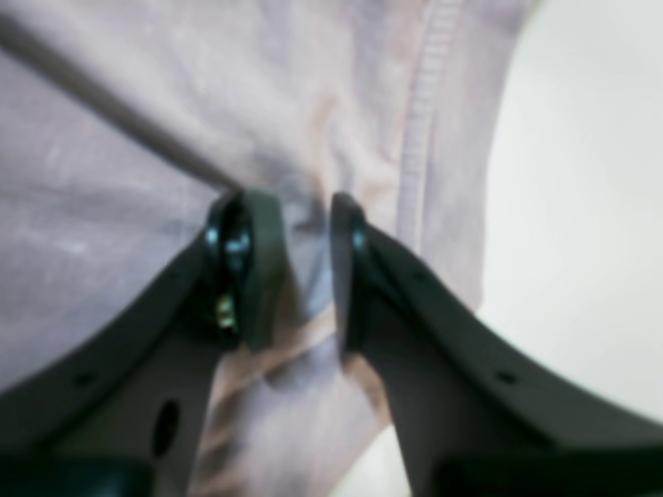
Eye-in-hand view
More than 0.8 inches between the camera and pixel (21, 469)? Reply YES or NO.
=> YES.
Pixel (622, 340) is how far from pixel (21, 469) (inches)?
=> About 7.7 inches.
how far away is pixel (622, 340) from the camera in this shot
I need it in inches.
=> About 6.3 inches.
